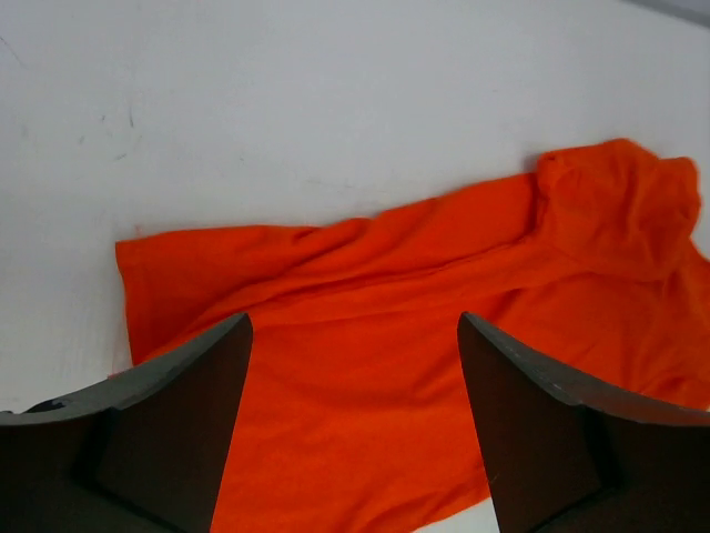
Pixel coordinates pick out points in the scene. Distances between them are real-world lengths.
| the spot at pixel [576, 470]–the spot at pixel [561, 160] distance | 0.431 m |
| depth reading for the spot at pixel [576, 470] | 0.069 m |
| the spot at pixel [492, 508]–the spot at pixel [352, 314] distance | 0.230 m |
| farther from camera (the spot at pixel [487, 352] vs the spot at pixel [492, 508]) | The spot at pixel [492, 508] |
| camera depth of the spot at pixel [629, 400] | 0.076 m |
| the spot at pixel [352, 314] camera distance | 0.368 m |
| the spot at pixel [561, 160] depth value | 0.433 m |
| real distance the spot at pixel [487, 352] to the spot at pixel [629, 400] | 0.044 m |
